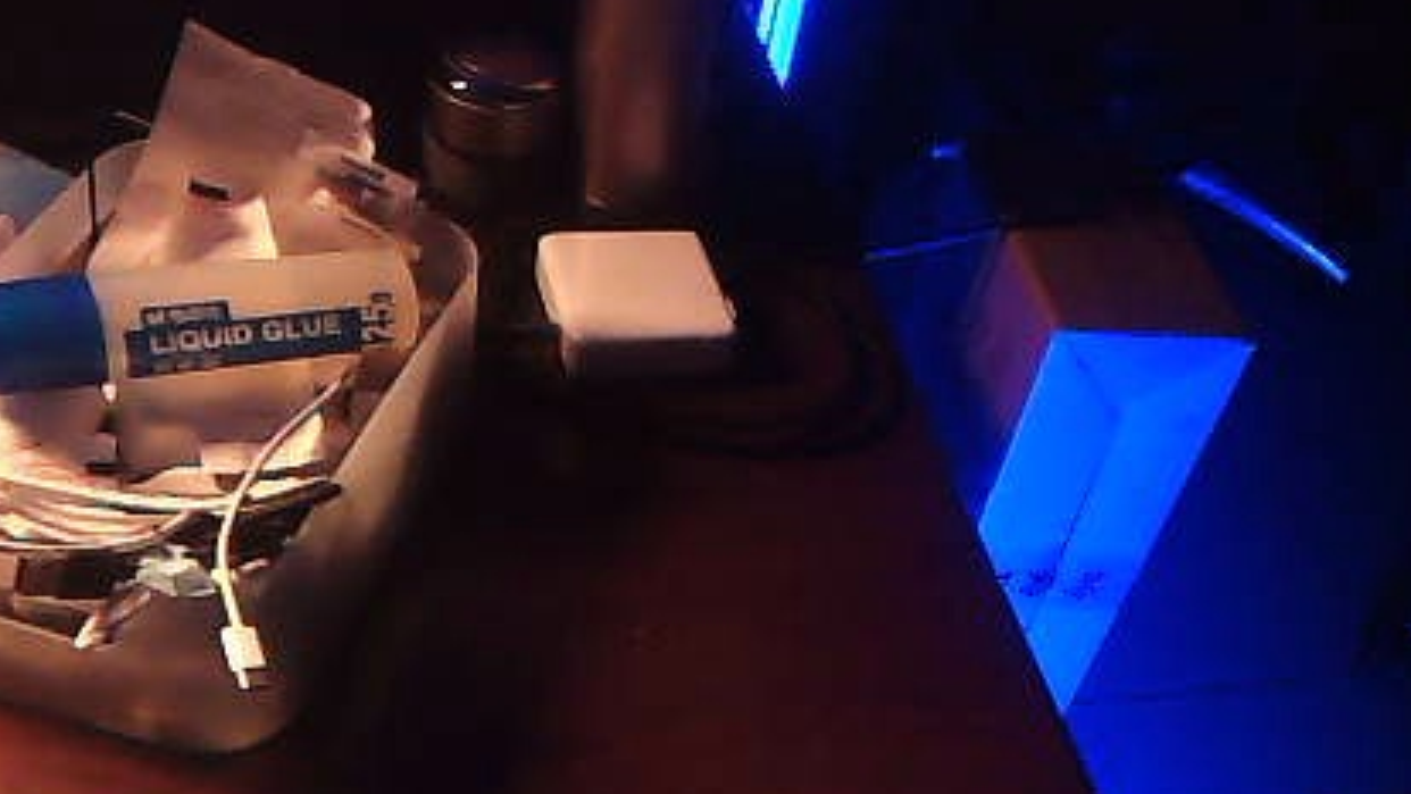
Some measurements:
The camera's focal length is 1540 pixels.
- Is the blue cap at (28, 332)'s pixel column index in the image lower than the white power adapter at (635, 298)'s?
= yes
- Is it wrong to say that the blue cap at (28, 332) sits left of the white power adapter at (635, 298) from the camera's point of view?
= no
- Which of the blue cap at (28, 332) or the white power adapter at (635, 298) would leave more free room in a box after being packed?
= the blue cap
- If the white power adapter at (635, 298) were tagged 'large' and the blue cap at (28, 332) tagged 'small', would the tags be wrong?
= no
